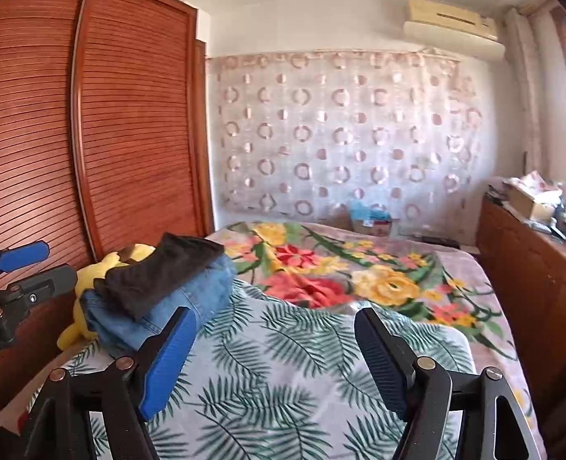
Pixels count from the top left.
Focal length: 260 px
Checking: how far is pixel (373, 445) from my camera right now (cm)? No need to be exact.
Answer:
22 centimetres.
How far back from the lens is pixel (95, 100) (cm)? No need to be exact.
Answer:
69 centimetres.
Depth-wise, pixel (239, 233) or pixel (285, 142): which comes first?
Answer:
Pixel (239, 233).
